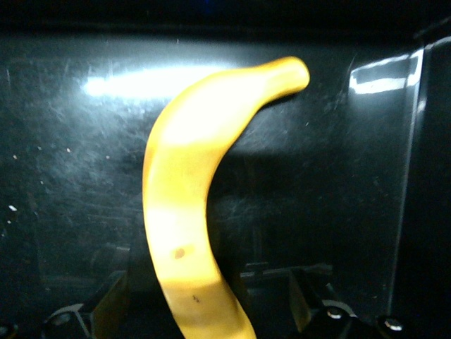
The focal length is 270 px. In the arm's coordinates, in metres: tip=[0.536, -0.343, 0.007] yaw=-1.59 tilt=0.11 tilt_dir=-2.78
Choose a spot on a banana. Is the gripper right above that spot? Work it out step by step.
Banana: pixel (199, 125)
Going straight down, the gripper lands at: (210, 276)
Error right in the image: about -0.002 m
Error up in the image: about 0.090 m
Image right, in the arm's axes = (cos(yaw), sin(yaw)) = (cos(-1.59), sin(-1.59)) = (-0.019, -1.000)
Image up, in the arm's axes = (-sin(yaw), cos(yaw)) = (1.000, -0.019)
Move = error right * image right + error up * image up = -0.002 * (-0.019, -1.000) + 0.090 * (1.000, -0.019) = (0.090, 0.000) m
Goal = tip + move = (0.536, -0.343) + (0.090, 0.000) = (0.626, -0.343) m
Distance to move = sqrt(0.090^2 + 0.000^2) = 0.090 m
Lined up (within 0.02 m)? 0.090 >= 0.02, so no
